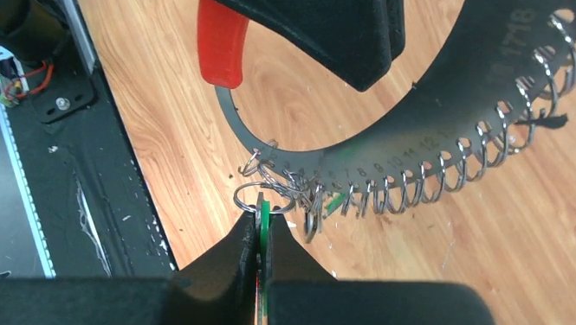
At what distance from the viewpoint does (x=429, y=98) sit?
102mm

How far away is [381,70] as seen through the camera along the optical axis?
0.320 ft

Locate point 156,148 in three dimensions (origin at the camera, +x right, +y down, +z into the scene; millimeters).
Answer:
(-143, -15, 399)

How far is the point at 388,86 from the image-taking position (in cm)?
39.1

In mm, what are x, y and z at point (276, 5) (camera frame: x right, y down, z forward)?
(-3, -39, 93)

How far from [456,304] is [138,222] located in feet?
1.287

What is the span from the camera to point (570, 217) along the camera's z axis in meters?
0.349

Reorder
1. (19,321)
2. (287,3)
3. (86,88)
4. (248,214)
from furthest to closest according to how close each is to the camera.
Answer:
(86,88)
(248,214)
(287,3)
(19,321)

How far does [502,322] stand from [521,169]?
0.144 m

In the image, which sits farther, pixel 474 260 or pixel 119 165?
pixel 119 165

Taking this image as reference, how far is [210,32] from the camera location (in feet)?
0.383

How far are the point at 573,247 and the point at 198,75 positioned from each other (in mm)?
408

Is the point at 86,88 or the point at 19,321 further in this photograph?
the point at 86,88

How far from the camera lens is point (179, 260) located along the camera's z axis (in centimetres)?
37.0

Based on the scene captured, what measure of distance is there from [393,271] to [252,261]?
0.297 meters

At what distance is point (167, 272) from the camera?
0.369 m

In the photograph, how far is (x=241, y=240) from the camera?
10.2 cm

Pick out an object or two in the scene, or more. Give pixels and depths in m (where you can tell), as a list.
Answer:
- thin green key (262,211)
- red sleeve (222,41): 0.118 m
